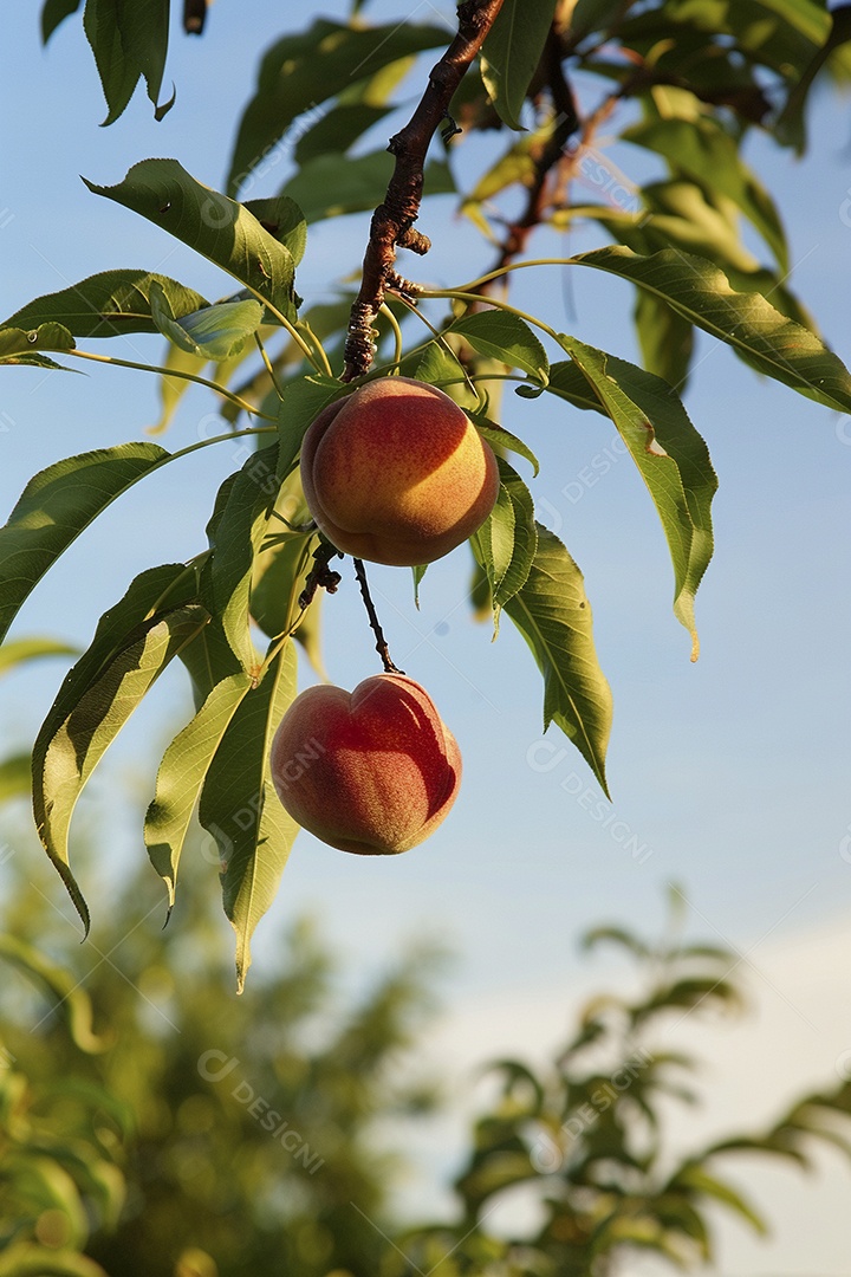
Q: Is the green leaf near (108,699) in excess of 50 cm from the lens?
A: yes
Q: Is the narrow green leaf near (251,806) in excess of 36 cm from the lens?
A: yes
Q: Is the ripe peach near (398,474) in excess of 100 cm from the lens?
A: no
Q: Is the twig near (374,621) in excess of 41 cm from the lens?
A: yes
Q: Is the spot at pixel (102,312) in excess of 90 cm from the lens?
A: no
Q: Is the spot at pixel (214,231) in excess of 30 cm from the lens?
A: yes
